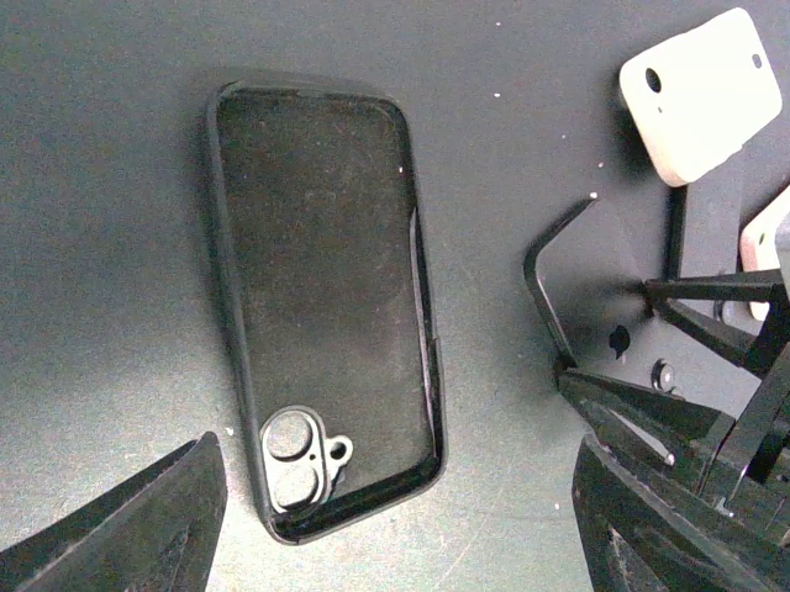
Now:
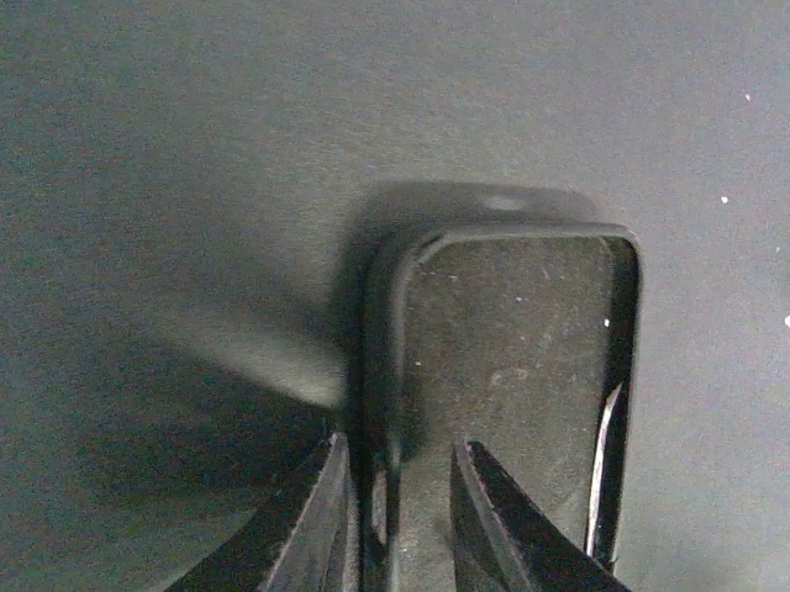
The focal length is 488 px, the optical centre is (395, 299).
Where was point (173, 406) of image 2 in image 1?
[78, 180]
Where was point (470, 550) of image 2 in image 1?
on the gripper
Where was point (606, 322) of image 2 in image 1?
[400, 169]
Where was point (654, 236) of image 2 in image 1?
[430, 111]
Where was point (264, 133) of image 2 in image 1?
[119, 28]
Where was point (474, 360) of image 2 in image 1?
[289, 181]
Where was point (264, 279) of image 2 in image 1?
[129, 111]
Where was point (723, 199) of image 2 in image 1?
[491, 90]
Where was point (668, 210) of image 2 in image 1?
[438, 94]
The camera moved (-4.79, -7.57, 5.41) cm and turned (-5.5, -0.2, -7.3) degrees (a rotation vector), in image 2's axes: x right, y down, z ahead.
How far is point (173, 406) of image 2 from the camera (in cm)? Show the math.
In image 1: (78, 180)
Lens distortion: small
Without the rotation = (78, 180) rotated by (5.5, 0.2, 7.3) degrees = (91, 88)
Disparity in y = 88 - 406 = -318 px
Pixels from centre = 88 - 299 = -211 px
Depth = (focal length * move down - pixels from centre * move ahead) / disparity = (488 * (-7.57) - (-211) * 5.41) / (-318) = (-3694.16 - (-1141.51)) / (-318) = -2552.65 / (-318) = 8.0 cm
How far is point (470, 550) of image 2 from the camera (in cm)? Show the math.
In image 1: it moves with the camera, so can't triangulate
Estimated depth ≈ 7.5 cm
